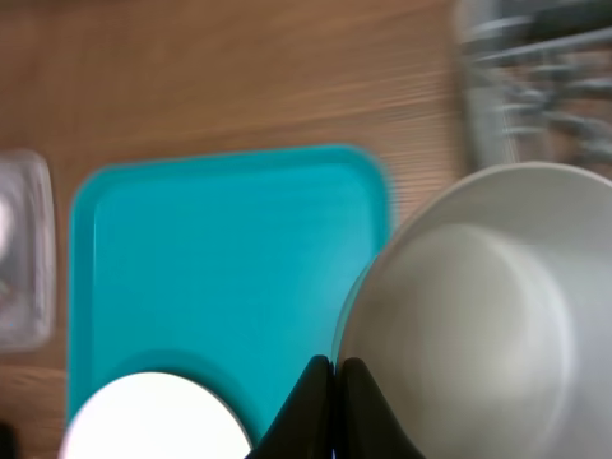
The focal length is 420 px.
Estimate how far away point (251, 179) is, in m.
0.37
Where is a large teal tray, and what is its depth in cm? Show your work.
Location: (227, 242)
Endpoints: (227, 403), (231, 154)
Apparent span = √((231 − 227)² + (403 − 154)²) = 249 px
Real span ≈ 21.8 cm
Depth = focal length × real span ÷ apparent span = 420 × 21.8 ÷ 249 = 36.8 cm
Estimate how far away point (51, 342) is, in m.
0.40
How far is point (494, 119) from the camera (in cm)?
32.5
